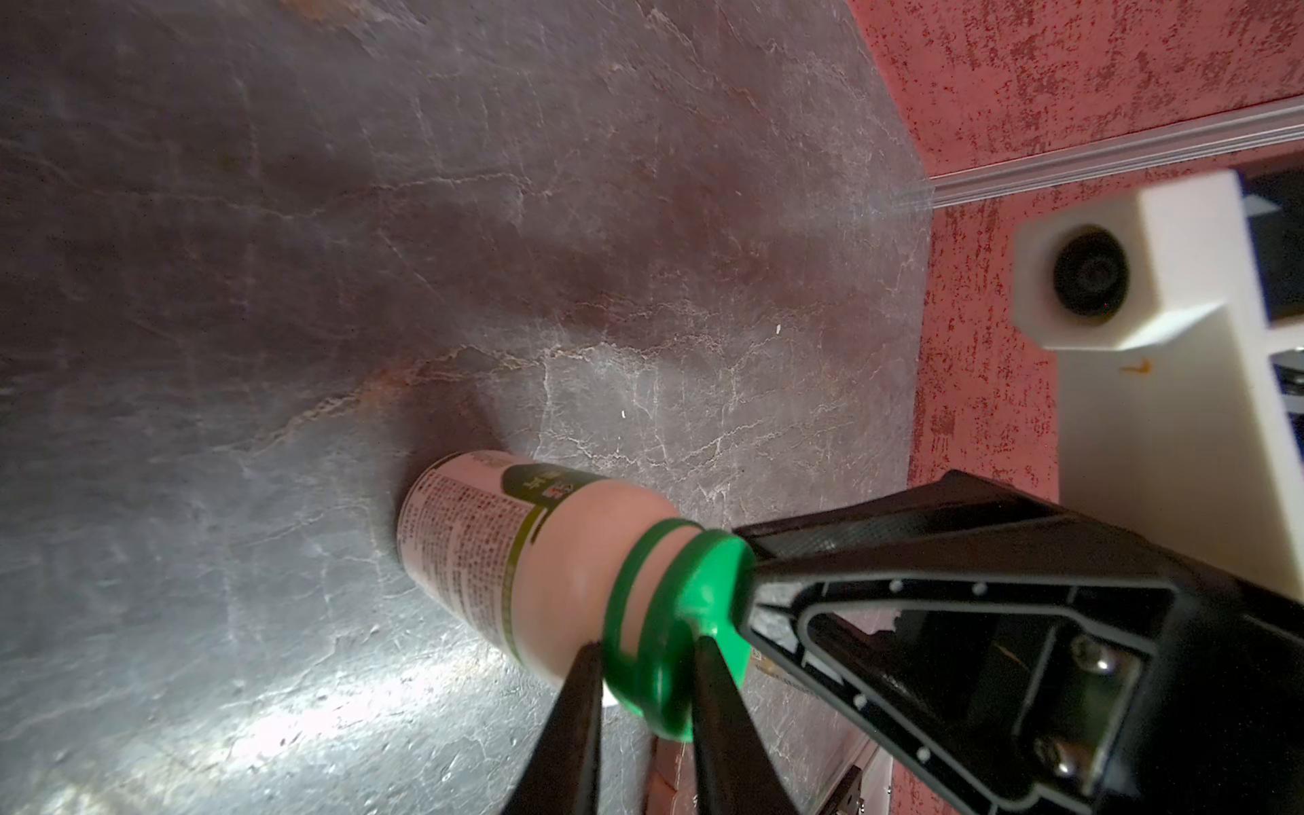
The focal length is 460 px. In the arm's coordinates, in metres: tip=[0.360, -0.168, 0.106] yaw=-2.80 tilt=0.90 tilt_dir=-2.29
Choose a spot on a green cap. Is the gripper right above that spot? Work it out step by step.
Green cap: pixel (699, 592)
Going straight down, the gripper lands at: (643, 670)
Error right in the picture ≈ 0.008 m
Error up in the picture ≈ 0.015 m
Picture right, in the arm's axes = (cos(yaw), sin(yaw)) = (cos(-2.80), sin(-2.80)) = (-0.942, -0.335)
Picture up, in the arm's axes = (-sin(yaw), cos(yaw)) = (0.335, -0.942)
Move = error right × picture right + error up × picture up = 0.008 × (-0.942, -0.335) + 0.015 × (0.335, -0.942) = (-0.003, -0.017) m
Goal = tip + move = (0.360, -0.168) + (-0.003, -0.017) = (0.357, -0.185) m
Length of the move = √((-0.003)² + (-0.017)²) = 0.017 m
Lined up (within 0.02 m)? 0.017 < 0.02, so yes
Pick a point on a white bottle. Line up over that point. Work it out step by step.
White bottle: pixel (559, 555)
Going straight down, the gripper lands at: (643, 670)
Error right in the picture ≈ -0.004 m
Error up in the picture ≈ 0.017 m
Picture right, in the arm's axes = (cos(yaw), sin(yaw)) = (cos(-2.80), sin(-2.80)) = (-0.942, -0.335)
Picture up, in the arm's axes = (-sin(yaw), cos(yaw)) = (0.335, -0.942)
Move = error right × picture right + error up × picture up = -0.004 × (-0.942, -0.335) + 0.017 × (0.335, -0.942) = (0.009, -0.015) m
Goal = tip + move = (0.360, -0.168) + (0.009, -0.015) = (0.369, -0.183) m
Length of the move = √(0.009² + (-0.015)²) = 0.017 m
Lined up already (within 0.02 m)? 0.017 < 0.02, so yes
